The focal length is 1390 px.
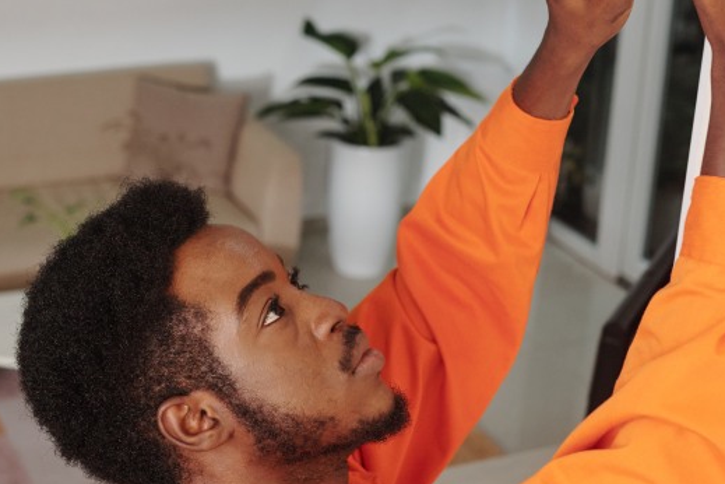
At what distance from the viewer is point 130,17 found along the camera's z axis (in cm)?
524

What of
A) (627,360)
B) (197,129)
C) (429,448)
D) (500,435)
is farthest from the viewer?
(197,129)

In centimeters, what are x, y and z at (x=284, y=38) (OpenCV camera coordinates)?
(-31, -80, 549)

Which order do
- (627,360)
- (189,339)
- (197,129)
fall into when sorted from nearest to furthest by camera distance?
1. (627,360)
2. (189,339)
3. (197,129)

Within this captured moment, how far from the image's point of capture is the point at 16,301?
4.21 m

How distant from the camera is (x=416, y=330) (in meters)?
1.47

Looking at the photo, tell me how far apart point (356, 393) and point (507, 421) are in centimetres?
309

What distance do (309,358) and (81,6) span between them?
4.11m

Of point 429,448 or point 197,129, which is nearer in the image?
point 429,448

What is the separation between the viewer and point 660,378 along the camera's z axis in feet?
3.07

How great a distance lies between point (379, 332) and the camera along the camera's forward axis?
1517 mm

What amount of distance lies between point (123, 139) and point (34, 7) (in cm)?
58

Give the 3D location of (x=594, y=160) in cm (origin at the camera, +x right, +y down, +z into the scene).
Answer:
(90, -32, 545)

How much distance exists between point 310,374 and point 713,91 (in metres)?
0.49

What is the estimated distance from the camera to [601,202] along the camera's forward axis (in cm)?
537

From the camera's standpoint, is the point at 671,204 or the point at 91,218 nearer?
the point at 91,218

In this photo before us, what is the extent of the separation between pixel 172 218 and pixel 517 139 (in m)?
0.34

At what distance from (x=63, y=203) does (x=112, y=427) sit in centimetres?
368

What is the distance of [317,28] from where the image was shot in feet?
18.0

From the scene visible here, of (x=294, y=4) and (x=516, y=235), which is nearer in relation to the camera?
(x=516, y=235)

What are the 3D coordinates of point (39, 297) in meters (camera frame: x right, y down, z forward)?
(-0.32, 0.05, 1.36)

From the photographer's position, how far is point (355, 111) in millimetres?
5703

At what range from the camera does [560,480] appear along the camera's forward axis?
3.19 feet
